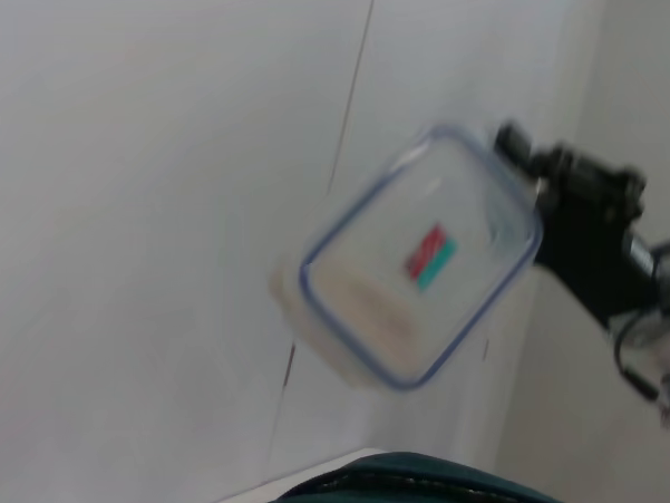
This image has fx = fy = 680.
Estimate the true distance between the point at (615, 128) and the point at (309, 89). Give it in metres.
about 1.184 metres
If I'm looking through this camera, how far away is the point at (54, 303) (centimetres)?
about 40.9 centimetres
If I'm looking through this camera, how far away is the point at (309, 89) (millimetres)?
about 595 millimetres
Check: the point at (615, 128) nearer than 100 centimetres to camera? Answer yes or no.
no
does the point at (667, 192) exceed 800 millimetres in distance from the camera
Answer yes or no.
yes
